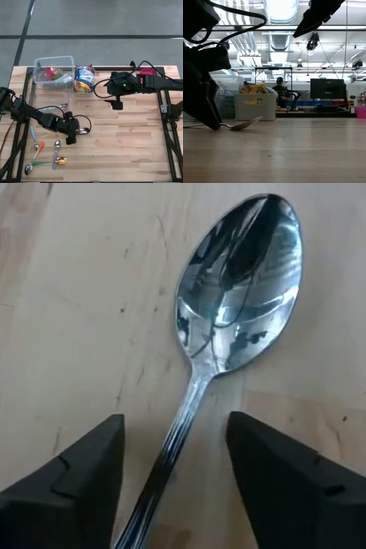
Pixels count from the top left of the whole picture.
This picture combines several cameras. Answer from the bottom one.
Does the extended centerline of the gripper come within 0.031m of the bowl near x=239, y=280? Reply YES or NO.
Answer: NO
